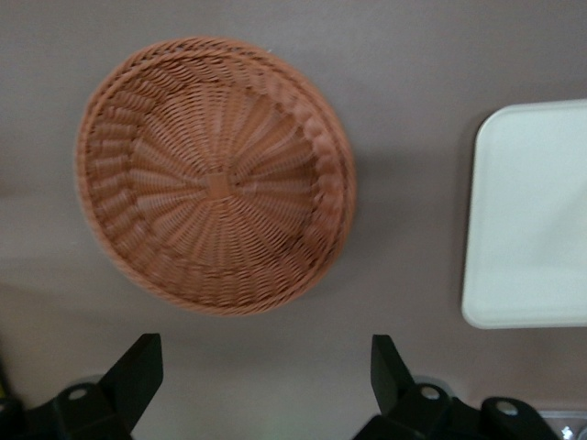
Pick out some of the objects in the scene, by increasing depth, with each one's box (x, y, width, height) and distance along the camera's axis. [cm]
- brown wicker basket: [76, 38, 280, 277], 39.9 cm
- white plastic tray: [462, 100, 125, 228], 41.8 cm

